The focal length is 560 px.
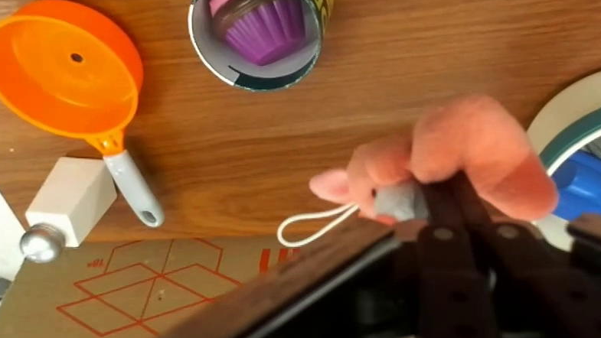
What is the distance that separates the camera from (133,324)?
1.451 feet

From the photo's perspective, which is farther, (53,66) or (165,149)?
(165,149)

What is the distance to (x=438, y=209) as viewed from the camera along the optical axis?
5.50 inches

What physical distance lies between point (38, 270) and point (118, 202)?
4.99 inches

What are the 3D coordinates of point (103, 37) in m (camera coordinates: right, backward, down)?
(-0.108, -0.318, -0.073)

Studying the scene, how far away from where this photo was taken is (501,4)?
0.954 feet

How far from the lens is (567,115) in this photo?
0.291 m

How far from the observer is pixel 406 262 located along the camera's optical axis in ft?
0.397

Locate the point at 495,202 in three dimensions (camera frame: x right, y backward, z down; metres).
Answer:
(0.058, -0.163, 0.010)

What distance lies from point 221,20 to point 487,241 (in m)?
0.192

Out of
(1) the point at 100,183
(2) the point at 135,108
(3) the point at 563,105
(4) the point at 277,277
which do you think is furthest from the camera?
(1) the point at 100,183

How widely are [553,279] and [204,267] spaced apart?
0.388m

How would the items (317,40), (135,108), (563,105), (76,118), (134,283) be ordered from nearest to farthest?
(317,40), (563,105), (135,108), (76,118), (134,283)

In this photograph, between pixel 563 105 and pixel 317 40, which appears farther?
pixel 563 105

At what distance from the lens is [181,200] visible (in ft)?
1.385

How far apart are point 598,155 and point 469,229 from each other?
240mm

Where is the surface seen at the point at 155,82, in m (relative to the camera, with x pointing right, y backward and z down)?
(-0.091, -0.362, -0.055)

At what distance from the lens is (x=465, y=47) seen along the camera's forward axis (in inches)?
12.17

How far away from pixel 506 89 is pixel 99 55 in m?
0.244

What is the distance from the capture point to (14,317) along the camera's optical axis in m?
0.477

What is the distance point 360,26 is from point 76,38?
16.7cm

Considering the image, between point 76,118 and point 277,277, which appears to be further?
point 76,118

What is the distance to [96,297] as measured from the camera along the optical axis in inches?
18.43
